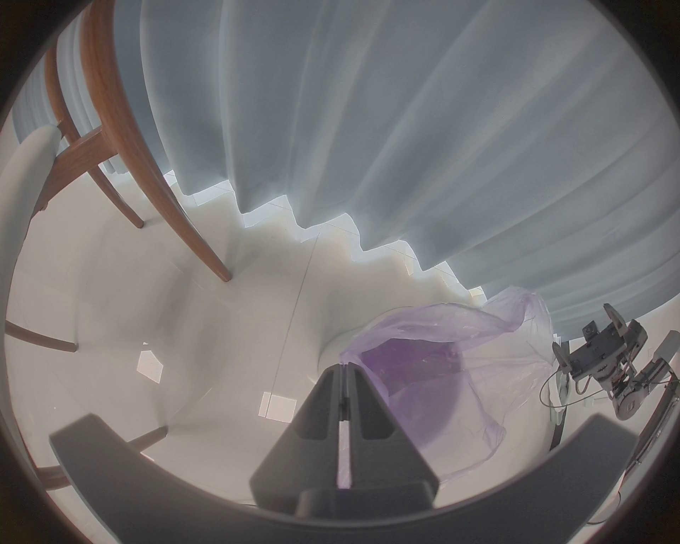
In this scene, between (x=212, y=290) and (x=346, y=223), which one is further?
(x=346, y=223)

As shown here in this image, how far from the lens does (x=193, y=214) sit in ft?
1.42

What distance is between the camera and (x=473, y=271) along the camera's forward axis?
54.6 centimetres

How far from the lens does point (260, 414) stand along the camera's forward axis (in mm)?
328

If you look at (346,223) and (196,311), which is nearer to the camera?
(196,311)

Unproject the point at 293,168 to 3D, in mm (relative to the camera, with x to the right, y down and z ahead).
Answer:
(-109, -248, 394)

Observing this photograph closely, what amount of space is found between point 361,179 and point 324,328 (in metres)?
0.37

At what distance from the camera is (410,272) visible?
586 millimetres

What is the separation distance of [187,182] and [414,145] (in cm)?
55.5

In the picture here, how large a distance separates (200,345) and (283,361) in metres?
0.20

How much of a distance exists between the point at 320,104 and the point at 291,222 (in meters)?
0.34

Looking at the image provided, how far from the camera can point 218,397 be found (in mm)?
312

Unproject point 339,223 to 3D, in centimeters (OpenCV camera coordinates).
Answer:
(0.0, -15.3, 56.7)

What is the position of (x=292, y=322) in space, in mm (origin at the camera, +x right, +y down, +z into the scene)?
(-114, 120, 426)

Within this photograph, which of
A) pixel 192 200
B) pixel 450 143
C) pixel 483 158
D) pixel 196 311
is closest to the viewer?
pixel 450 143

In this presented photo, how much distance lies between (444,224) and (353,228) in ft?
0.89

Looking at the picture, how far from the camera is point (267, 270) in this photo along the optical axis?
0.45 meters

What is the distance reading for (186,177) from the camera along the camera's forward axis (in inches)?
14.11

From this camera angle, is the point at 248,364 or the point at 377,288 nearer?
the point at 248,364

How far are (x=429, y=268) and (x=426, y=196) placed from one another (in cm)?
31.3

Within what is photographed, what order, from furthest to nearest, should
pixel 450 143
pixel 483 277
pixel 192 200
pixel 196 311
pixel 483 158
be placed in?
pixel 483 277 → pixel 192 200 → pixel 196 311 → pixel 483 158 → pixel 450 143

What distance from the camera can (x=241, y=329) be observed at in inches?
15.07

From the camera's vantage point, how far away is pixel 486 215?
34.3cm
